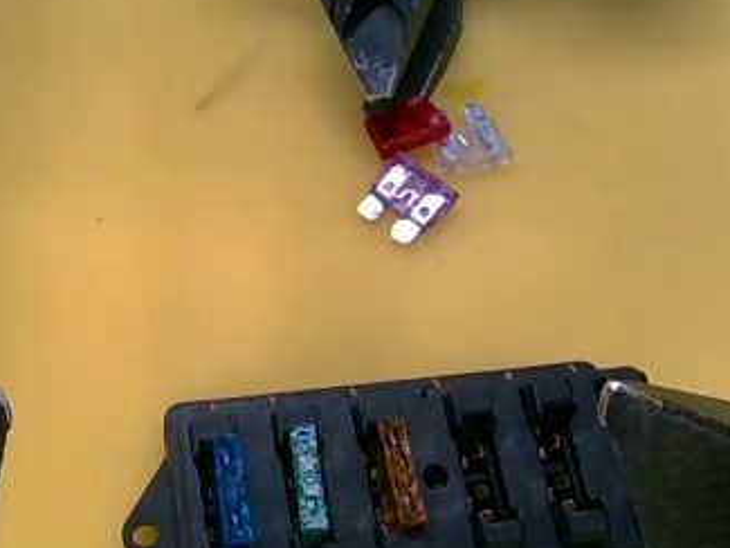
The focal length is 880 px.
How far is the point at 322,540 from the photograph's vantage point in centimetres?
14.7

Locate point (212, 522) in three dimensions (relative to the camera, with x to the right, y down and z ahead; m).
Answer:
(-0.027, 0.044, 0.150)

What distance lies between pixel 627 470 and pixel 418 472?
5.8cm

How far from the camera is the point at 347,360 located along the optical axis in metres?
0.197

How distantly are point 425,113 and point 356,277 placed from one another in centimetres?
4.7

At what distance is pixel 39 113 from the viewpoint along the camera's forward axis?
0.210 metres

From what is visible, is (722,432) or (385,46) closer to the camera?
(722,432)

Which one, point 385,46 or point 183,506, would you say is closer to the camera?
point 183,506

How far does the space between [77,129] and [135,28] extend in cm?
3.5

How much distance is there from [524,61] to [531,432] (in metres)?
0.115

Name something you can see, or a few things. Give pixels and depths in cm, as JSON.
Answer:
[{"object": "brown fuse", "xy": [391, 463], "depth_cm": 15.5}, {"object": "green fuse", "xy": [313, 472], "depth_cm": 14.9}, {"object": "blue fuse", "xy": [225, 486], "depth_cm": 14.9}]

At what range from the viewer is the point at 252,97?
0.733 feet

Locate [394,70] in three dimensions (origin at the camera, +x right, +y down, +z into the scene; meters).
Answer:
(0.006, -0.048, 0.215)

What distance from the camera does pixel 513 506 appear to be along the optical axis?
0.520 ft

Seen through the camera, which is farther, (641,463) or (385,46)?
(385,46)

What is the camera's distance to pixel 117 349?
0.610 feet

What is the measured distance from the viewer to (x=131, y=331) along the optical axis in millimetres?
189

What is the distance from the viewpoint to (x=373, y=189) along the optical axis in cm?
21.6
